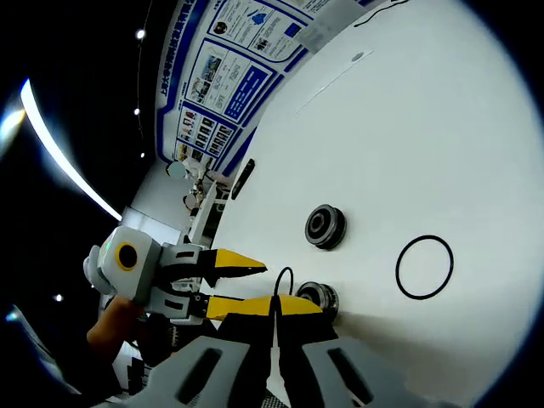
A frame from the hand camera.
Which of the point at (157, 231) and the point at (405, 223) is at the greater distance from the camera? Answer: the point at (157, 231)
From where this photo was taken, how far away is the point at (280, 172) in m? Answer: The camera is 0.366 meters from the point at (280, 172).
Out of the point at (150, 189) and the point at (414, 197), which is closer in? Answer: The point at (414, 197) is closer.
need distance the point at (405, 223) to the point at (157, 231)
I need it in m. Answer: I'd say 4.441 meters.
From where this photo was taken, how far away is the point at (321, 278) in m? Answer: I'd estimate 0.161 meters.
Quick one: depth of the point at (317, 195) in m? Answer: Looks like 0.224 meters.
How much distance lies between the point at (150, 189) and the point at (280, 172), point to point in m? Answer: Roughly 4.420 meters in a straight line.
